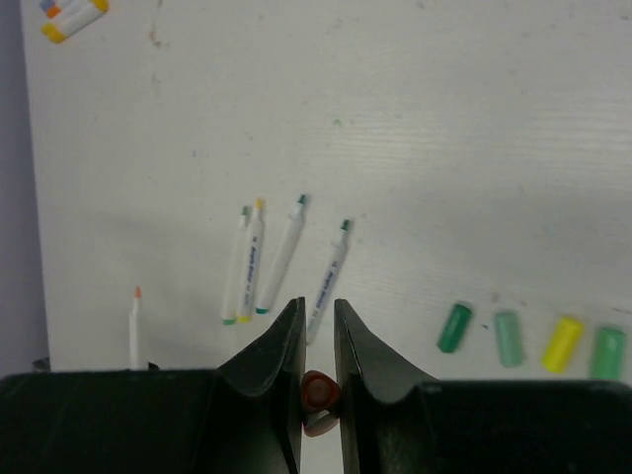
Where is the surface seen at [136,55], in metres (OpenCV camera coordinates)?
(-0.194, -0.194, 0.398)

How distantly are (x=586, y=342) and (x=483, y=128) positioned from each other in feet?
0.438

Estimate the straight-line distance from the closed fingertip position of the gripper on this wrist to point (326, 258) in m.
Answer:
0.149

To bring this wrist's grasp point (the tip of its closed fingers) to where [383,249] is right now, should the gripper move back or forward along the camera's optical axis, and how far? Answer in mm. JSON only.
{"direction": "forward", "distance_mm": 124}

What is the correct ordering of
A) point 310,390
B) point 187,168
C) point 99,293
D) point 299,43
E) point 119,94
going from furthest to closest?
point 99,293 > point 119,94 > point 187,168 > point 299,43 > point 310,390

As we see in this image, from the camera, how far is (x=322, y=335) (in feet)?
1.024

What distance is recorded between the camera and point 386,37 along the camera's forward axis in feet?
0.830

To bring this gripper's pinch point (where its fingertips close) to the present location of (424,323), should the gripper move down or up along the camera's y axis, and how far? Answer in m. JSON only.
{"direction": "down", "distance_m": 0.037}

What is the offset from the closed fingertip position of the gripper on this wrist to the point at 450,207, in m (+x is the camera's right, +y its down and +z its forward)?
(0.081, -0.040, 0.095)

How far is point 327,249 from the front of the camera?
299 millimetres

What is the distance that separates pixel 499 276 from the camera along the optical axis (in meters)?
0.234

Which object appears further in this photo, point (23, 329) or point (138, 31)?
point (23, 329)

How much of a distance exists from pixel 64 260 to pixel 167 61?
339 mm

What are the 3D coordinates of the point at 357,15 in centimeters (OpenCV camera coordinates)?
(2.3, -15.5, 26.2)

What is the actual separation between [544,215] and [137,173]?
0.392 meters

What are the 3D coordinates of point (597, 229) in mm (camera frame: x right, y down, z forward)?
(146, -7, 204)

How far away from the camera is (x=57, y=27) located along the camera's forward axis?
1.524 ft

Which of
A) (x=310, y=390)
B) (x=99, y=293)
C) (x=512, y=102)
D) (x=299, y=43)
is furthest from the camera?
(x=99, y=293)

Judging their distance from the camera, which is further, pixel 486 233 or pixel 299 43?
pixel 299 43

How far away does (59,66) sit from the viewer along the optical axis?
19.07 inches

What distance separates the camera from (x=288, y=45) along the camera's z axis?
29.6 centimetres

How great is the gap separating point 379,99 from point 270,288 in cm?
17.1

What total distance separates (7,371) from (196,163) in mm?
528

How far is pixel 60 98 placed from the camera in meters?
0.493

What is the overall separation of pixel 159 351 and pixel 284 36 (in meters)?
0.356

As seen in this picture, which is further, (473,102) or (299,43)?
(299,43)

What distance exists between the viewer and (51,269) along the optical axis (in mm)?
572
